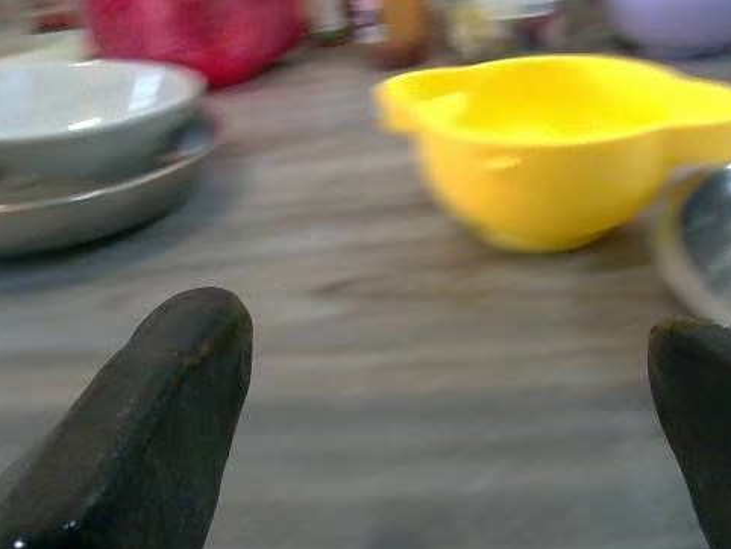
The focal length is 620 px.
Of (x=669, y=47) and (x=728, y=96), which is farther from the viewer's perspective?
(x=669, y=47)

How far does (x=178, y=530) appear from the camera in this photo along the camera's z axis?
0.072 metres

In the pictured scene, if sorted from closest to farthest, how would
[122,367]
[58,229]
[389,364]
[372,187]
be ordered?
1. [122,367]
2. [389,364]
3. [58,229]
4. [372,187]

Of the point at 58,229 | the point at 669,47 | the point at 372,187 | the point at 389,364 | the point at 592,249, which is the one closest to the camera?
the point at 389,364

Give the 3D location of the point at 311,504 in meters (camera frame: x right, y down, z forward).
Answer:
(-0.014, 0.060, 0.160)

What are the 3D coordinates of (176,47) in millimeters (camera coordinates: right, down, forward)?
(-139, -168, 468)

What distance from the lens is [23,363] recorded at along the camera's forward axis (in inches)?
8.99

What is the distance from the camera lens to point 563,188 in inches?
8.01

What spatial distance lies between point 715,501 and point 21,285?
0.912 ft

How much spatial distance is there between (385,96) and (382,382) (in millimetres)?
126

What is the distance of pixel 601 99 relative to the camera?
258 millimetres

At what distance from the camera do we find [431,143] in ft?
0.736

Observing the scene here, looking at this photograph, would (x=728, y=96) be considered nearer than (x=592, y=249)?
Yes

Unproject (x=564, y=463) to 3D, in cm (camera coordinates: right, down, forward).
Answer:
(5.3, 5.0, 15.8)

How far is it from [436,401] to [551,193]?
81mm

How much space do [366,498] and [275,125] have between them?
301 millimetres

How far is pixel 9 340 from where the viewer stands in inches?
9.51

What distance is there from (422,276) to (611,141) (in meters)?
0.086

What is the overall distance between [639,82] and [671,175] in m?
0.058

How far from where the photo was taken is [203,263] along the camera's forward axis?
0.273 metres

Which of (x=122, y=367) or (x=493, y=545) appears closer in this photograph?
(x=122, y=367)

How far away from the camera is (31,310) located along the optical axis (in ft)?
0.846

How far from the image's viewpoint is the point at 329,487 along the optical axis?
0.163 meters
